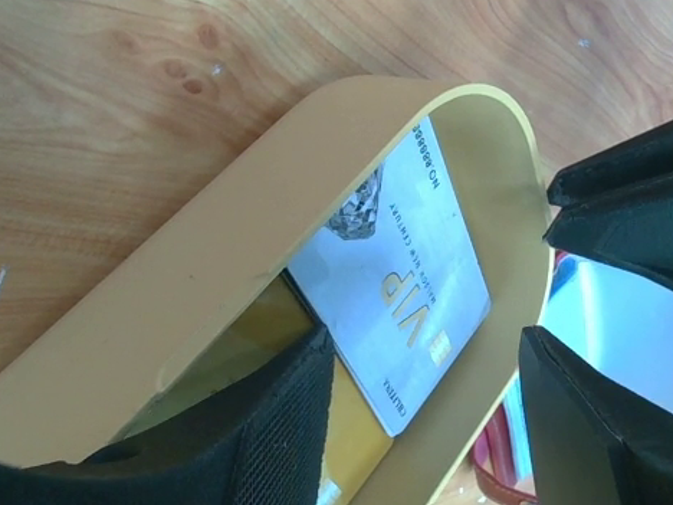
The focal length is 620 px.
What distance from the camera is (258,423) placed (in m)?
0.089

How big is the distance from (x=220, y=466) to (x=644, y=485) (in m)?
0.046

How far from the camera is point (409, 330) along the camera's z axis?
6.80 inches

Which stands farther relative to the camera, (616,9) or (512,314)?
(616,9)

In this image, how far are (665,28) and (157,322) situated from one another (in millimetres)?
313

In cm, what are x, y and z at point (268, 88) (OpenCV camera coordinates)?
(-1.6, -3.9, 15.4)

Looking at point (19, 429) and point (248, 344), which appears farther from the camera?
point (248, 344)

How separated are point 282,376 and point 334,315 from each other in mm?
44

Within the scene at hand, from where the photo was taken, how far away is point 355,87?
14.4 cm

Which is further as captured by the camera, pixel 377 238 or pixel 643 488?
pixel 377 238

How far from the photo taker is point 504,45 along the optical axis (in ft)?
0.704

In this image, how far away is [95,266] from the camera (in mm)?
137

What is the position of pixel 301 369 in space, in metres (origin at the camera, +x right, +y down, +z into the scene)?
(-0.006, 0.021, 0.113)

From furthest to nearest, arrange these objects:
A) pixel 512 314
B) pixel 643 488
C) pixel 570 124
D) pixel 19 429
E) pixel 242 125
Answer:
pixel 570 124 > pixel 512 314 > pixel 242 125 > pixel 19 429 > pixel 643 488

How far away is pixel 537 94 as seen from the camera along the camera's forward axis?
238 mm

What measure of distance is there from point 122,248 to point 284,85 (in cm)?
5.4

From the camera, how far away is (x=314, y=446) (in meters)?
0.124

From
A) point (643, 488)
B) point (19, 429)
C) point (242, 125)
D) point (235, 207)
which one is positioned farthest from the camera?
point (242, 125)

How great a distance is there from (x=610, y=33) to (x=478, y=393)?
0.184m

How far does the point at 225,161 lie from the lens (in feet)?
0.495

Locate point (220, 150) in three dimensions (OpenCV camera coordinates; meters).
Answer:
(-0.026, -0.024, 0.149)

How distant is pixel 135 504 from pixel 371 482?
14.2cm

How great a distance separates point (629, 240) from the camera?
0.512 feet
